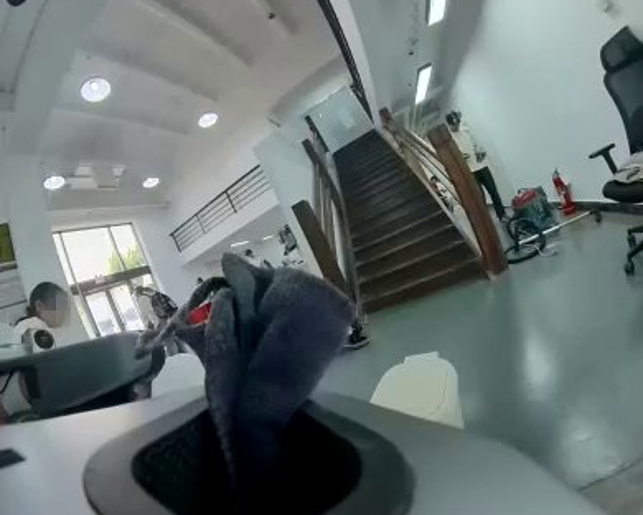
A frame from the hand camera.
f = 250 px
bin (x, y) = [419, 390]
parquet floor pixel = Can't see any parquet floor
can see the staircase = Yes
